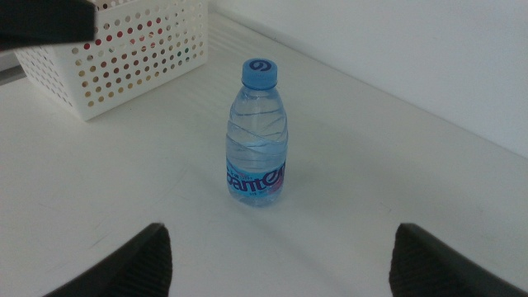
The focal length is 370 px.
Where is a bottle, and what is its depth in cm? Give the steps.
Location: (257, 124)
Opposite edges: (227, 132), (287, 132)
Size in pixels = 287 - 227 = 60 px
Real size: about 5.8 cm
Distance = focal length * real size / size in pixels = 370 * 5.8 / 60 = 35.8 cm
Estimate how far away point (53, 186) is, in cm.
42.5
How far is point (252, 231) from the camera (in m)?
0.390
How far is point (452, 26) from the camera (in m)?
0.479
